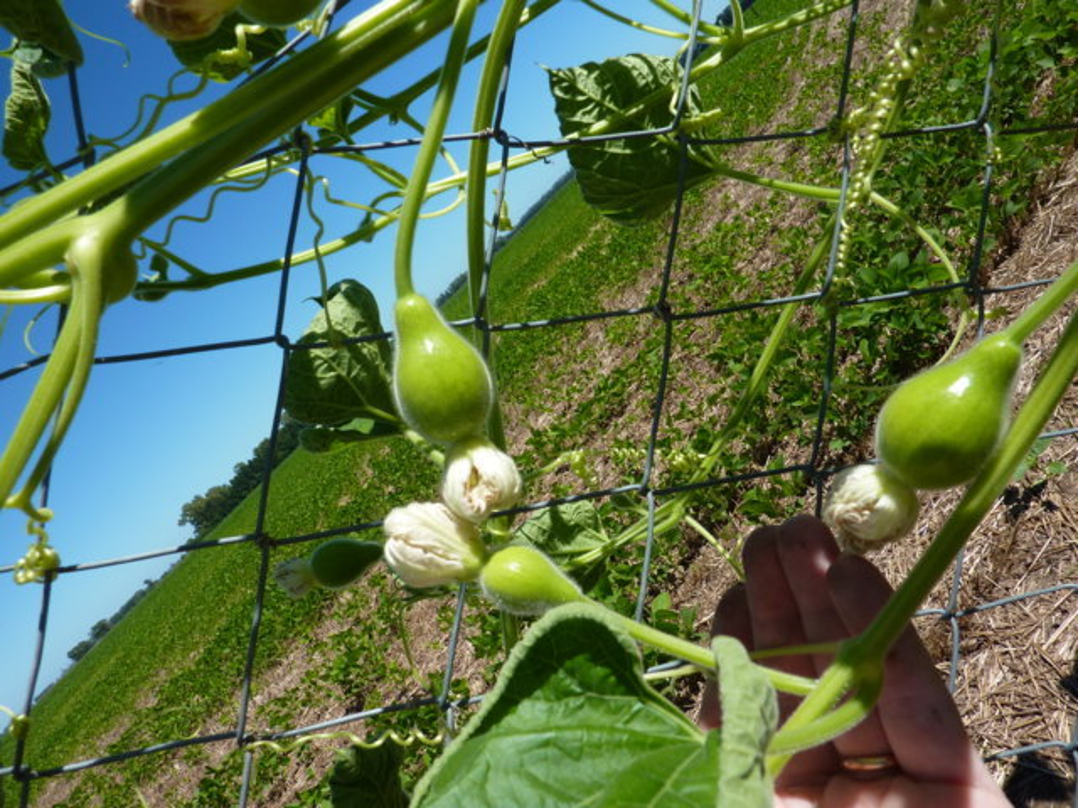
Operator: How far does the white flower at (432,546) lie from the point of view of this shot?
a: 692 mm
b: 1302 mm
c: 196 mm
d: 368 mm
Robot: d
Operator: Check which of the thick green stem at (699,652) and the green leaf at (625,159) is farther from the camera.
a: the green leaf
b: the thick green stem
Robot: a
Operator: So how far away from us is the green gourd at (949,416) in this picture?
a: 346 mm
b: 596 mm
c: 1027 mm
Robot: a
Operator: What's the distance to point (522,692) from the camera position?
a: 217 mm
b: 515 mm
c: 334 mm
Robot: c
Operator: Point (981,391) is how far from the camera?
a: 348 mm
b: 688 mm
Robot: a
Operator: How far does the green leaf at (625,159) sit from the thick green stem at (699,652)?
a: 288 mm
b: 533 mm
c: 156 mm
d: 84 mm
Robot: a
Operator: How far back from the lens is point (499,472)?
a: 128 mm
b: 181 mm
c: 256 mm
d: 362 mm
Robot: d
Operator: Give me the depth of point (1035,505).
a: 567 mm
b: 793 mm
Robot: b
